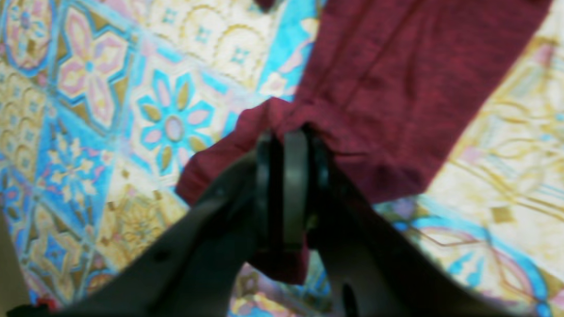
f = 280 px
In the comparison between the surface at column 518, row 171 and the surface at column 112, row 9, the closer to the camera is the surface at column 518, row 171.
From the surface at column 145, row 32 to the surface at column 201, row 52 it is 4.8cm.
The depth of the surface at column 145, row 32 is 18.7cm.
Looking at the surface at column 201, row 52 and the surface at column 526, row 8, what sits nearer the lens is the surface at column 526, row 8.
